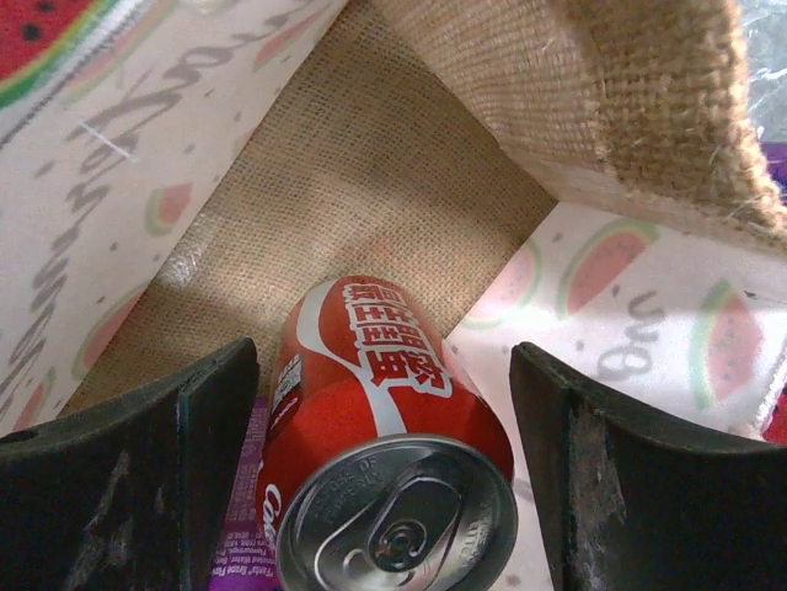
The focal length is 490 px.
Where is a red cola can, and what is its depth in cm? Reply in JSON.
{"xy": [386, 468], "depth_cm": 9.9}
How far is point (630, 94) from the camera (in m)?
0.069
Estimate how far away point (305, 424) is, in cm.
10.6
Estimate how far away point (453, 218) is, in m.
0.207
